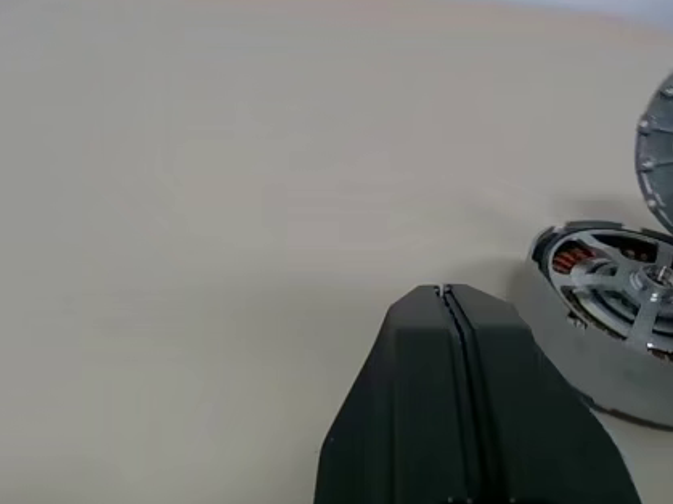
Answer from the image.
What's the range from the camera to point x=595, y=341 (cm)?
Point x=595, y=341 sits about 19 cm away.
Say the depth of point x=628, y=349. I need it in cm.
It's roughly 19 cm from the lens.
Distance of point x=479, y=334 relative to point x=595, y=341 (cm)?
Approximately 14 cm.
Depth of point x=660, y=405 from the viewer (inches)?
Maybe 7 in.
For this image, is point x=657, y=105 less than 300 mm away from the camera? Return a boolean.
true
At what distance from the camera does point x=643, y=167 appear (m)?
Roughly 0.23 m from the viewpoint.
